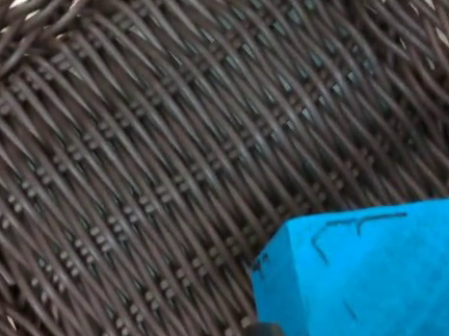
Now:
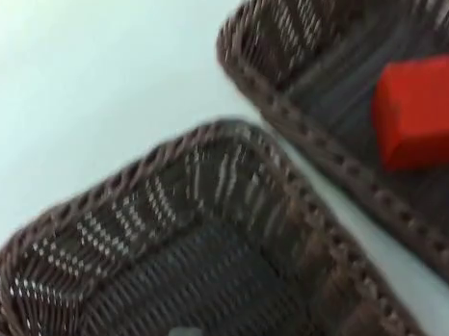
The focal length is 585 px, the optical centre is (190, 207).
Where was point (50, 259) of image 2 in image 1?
out of view
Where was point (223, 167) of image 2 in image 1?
out of view
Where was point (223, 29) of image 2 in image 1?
out of view
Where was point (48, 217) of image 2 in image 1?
out of view
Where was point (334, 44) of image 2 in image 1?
out of view
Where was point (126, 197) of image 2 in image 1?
out of view
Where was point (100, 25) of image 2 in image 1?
out of view
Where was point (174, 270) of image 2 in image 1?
[144, 53]
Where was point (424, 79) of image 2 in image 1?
out of view
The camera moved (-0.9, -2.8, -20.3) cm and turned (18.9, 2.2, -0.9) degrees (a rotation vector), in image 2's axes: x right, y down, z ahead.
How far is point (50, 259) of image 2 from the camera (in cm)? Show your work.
Match in image 1: out of view, so can't triangulate
Estimated depth ≈ 34.8 cm
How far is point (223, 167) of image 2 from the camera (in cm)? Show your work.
Match in image 1: out of view, so can't triangulate
Estimated depth ≈ 36.8 cm
